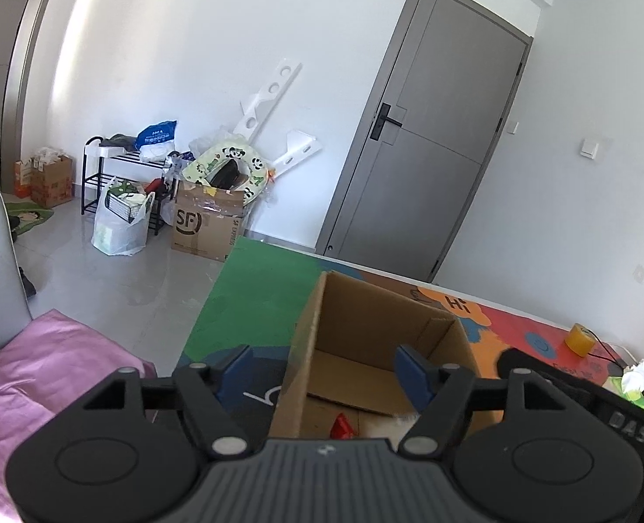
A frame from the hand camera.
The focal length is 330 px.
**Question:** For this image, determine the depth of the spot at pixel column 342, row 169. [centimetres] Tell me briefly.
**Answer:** It's roughly 180.0cm from the lens.

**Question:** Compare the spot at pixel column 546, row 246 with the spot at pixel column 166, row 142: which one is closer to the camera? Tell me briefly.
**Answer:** the spot at pixel column 546, row 246

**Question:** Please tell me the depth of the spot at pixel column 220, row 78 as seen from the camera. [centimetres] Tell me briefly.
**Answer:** About 152.7cm.

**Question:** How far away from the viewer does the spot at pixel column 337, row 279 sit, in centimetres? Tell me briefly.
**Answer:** Approximately 30.2cm.

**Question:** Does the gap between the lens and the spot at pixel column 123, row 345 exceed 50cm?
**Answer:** yes

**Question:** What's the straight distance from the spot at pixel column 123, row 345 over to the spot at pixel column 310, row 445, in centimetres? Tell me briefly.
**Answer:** Estimated: 125.0cm.

